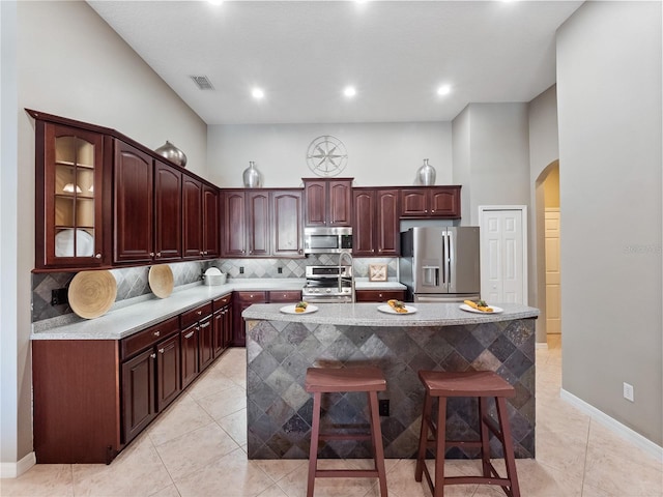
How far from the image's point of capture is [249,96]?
3.96m

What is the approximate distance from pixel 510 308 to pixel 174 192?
3421mm

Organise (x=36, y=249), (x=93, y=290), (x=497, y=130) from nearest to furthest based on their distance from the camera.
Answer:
(x=36, y=249)
(x=93, y=290)
(x=497, y=130)

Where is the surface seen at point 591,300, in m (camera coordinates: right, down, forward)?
(2.27, 0.46, 2.53)

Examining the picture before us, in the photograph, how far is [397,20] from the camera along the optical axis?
2639 mm

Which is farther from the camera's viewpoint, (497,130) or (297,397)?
(497,130)

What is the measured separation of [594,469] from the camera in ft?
6.36

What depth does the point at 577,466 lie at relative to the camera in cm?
197

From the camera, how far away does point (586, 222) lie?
2.55 meters

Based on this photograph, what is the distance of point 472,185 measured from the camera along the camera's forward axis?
4195mm

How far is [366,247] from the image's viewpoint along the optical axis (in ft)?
14.9

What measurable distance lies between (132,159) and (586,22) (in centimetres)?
414

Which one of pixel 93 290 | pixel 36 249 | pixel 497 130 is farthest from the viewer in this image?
pixel 497 130

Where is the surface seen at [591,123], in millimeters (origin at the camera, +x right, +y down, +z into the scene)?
(2250, -1082, 2512)

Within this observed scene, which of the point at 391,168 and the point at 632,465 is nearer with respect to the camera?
the point at 632,465

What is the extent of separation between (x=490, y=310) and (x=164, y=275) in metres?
3.40

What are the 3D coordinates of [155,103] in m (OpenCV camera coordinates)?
(-2.11, -1.75, 3.48)

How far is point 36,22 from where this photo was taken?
81.0 inches

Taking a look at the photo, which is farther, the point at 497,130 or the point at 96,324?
the point at 497,130

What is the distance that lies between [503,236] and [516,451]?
291cm

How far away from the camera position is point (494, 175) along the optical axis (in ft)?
13.8

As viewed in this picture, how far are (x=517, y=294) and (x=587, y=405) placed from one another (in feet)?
5.79

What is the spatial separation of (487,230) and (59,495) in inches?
193
